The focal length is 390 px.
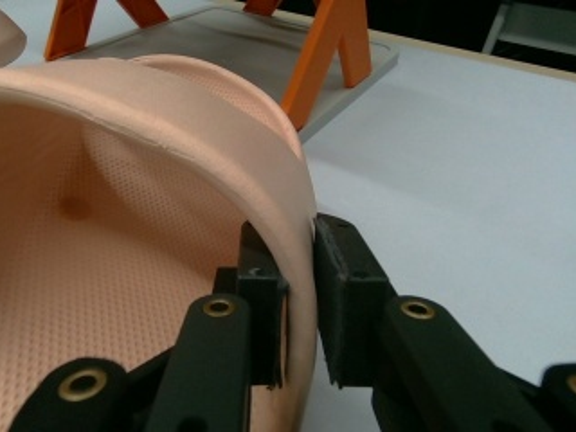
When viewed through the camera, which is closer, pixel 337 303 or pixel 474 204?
pixel 337 303

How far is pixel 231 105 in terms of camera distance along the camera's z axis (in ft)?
0.34

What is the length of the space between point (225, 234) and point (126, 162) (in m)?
0.05

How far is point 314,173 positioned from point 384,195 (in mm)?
44

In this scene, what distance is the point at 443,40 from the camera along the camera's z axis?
2113 millimetres

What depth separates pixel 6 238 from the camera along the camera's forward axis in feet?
0.44

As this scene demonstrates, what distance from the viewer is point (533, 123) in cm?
31.2

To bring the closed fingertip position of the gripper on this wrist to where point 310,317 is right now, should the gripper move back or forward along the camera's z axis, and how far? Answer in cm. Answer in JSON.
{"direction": "back", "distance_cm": 2.9}

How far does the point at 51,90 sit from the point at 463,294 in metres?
0.18

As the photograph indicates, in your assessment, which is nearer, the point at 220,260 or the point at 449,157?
the point at 220,260

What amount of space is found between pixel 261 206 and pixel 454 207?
184 mm

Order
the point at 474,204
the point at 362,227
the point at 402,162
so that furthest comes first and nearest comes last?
1. the point at 402,162
2. the point at 474,204
3. the point at 362,227

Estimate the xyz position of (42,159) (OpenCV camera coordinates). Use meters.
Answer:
(-0.094, -0.022, 0.141)

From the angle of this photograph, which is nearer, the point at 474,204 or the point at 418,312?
the point at 418,312

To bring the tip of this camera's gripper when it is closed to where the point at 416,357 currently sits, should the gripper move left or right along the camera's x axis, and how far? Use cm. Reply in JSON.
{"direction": "right", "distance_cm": 1.9}

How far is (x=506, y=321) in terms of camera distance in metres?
0.18

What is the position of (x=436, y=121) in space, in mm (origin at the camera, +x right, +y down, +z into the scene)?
(111, -71, 305)

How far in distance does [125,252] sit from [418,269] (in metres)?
0.14

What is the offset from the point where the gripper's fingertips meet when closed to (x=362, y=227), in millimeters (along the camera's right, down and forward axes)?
(40, -2, 102)

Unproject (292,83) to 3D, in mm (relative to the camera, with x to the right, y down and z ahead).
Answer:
(2, -78, 231)

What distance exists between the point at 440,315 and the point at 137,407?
0.170 ft

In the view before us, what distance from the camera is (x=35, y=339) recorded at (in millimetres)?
123

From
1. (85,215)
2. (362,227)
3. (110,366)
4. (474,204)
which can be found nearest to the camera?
(110,366)

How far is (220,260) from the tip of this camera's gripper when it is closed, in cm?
6.2

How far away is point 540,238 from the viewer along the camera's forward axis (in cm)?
21.8

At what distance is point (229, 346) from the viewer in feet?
0.19

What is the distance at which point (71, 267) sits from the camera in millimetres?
151
